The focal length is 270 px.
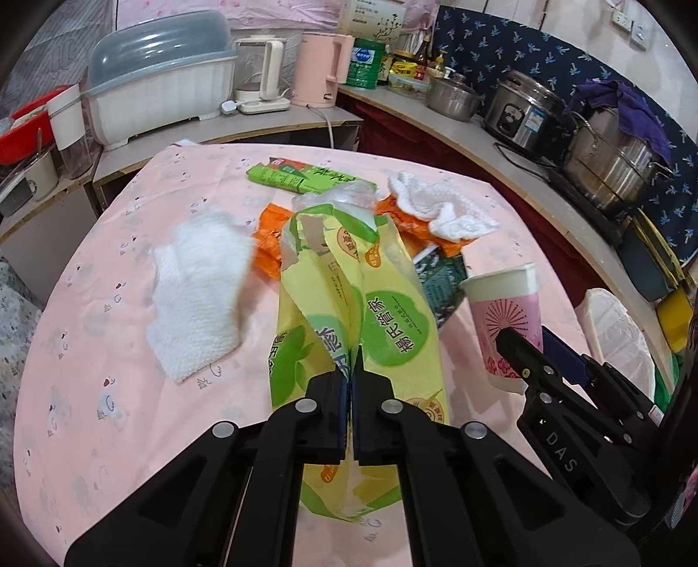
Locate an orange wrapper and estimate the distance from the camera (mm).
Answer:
(271, 240), 220 mm

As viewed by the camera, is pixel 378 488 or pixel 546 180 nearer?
pixel 378 488

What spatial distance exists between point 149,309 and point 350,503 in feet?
0.709

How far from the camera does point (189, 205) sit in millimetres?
279

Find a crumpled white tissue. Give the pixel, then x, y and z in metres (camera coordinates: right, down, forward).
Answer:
(441,210), at (0.074, -0.059, 0.203)

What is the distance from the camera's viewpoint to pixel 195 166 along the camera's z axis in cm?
33.8

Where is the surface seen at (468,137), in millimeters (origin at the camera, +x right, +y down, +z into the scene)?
(312, -382, 582)

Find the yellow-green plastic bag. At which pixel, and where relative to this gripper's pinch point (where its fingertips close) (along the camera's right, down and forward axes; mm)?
(349, 301), offset (0, -27, -14)

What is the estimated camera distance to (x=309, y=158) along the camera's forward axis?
38.8 centimetres

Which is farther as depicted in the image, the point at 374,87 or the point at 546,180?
the point at 374,87

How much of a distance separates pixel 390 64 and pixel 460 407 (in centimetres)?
113.1

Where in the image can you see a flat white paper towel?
(196, 297)

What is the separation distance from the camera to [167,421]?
139mm

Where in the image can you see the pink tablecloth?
(109,349)

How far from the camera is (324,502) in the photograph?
0.337 feet

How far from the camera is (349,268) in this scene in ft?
0.384

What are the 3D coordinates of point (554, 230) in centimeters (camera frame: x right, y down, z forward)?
(41.4, -10.7, 42.1)

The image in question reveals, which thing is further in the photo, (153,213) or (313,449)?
(153,213)

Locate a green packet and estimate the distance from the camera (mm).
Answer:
(301, 177), 314 mm

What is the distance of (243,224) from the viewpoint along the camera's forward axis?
27.1cm

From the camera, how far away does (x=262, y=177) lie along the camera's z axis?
1.037 ft

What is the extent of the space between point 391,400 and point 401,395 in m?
0.044

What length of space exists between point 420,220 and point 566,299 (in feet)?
0.903
